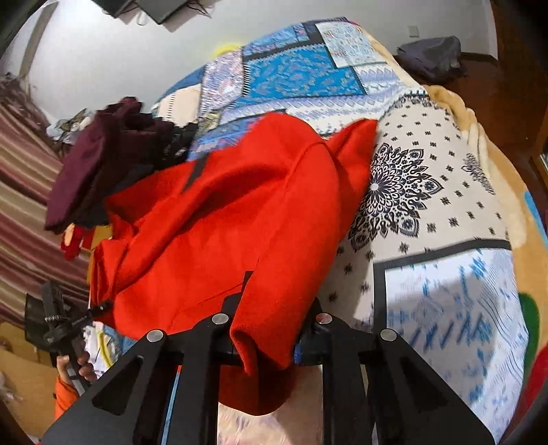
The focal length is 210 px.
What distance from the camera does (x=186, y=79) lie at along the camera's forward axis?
1.905 feet

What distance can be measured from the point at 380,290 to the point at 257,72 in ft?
1.815

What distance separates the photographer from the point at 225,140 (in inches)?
12.53

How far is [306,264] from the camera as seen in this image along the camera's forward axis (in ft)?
0.297

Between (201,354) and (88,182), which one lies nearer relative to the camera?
(201,354)

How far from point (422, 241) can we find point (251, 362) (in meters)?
0.119

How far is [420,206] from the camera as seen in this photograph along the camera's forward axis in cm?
11.8

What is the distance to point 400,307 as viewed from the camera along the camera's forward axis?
96 millimetres

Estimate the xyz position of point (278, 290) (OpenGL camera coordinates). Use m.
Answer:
(0.004, -0.026, -0.082)

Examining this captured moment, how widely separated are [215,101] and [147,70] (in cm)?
117.9

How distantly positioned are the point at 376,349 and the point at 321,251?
5.1cm

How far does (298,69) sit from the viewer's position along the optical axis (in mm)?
393

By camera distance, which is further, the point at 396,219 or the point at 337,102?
the point at 337,102

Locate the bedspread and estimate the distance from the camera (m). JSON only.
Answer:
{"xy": [428, 205], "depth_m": 0.114}

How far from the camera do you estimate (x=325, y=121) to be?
0.272 meters

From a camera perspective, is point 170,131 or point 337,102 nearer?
point 337,102

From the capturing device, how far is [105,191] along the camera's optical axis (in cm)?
28.1

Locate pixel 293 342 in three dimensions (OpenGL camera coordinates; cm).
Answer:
(1.0, -4.6, -7.4)
